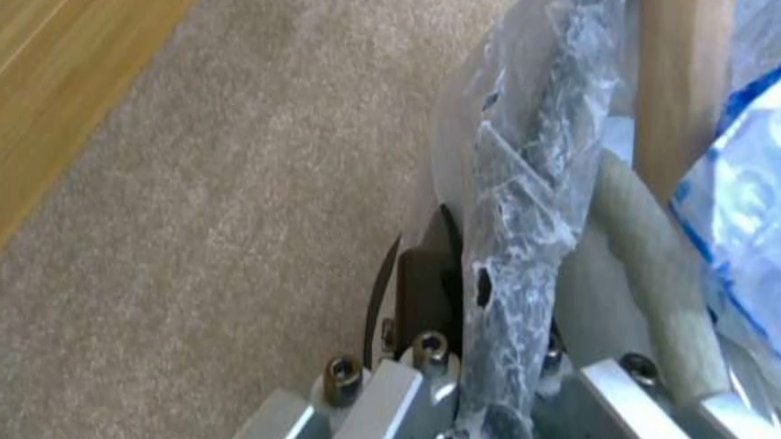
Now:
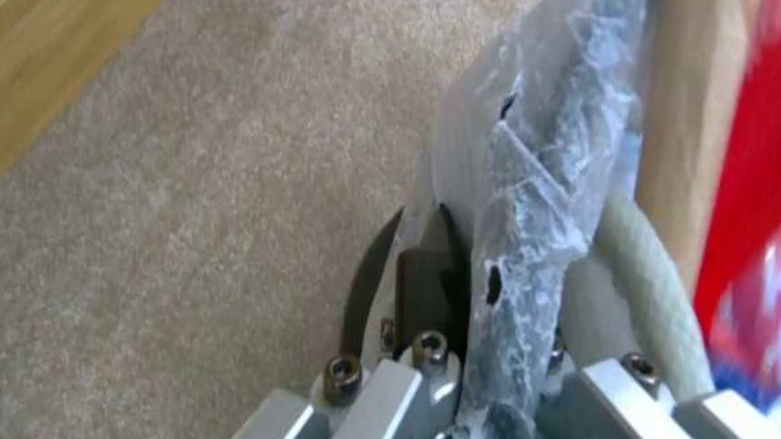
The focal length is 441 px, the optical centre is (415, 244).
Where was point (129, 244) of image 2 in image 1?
[172, 241]
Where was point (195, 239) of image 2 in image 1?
[233, 232]
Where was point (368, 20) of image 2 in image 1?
[390, 9]
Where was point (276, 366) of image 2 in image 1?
[316, 350]
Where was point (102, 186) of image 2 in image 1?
[144, 187]
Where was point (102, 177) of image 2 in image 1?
[143, 178]
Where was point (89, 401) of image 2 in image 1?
[143, 391]
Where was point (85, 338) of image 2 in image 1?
[137, 332]
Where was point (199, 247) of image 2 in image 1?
[237, 240]
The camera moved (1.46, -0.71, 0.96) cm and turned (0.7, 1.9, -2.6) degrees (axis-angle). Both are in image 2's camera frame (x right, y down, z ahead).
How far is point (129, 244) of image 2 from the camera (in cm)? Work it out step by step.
Same point in image 1: (172, 241)
Lens distortion: small
Without the rotation = (172, 241) rotated by (-0.7, -1.9, 2.6) degrees = (153, 235)
Parallax in x = 153 − 129 = 24 px
Pixels from centre = 153 − 415 = -262 px
Depth = (focal length × move right − pixels from centre × move ahead) / parallax = (441 × 1.46 − (-262) × 0.96) / 24 = (643.86 − (-251.52)) / 24 = 895.38 / 24 = 37.3 cm
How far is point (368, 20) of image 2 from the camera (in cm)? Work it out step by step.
Same point in image 1: (390, 9)
Lens distortion: small, but non-square pixels can throw off triangulation
Estimated depth ≈ 47.3 cm
